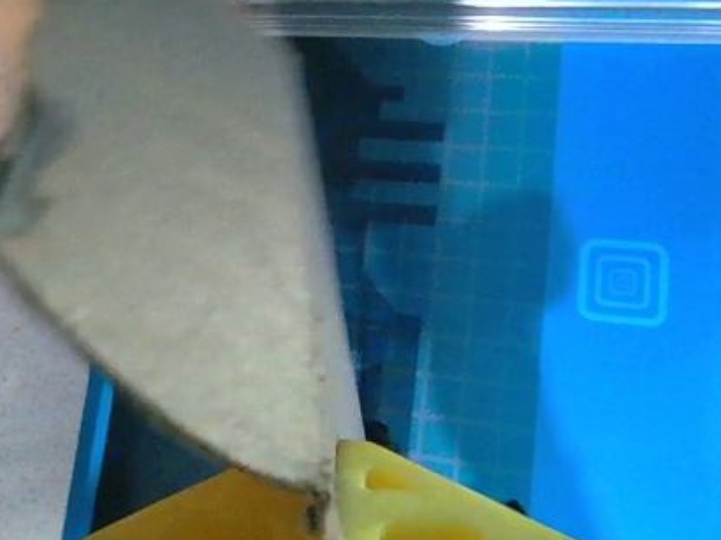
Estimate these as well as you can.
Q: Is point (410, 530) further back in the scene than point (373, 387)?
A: nope
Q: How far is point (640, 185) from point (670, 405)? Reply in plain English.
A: 0.198 m or so.
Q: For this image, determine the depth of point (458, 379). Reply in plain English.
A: Point (458, 379) sits about 0.644 m away.
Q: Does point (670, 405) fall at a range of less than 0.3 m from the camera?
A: nope
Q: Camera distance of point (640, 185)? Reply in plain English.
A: 0.644 m.
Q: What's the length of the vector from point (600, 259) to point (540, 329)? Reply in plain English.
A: It comes to 0.085 m.
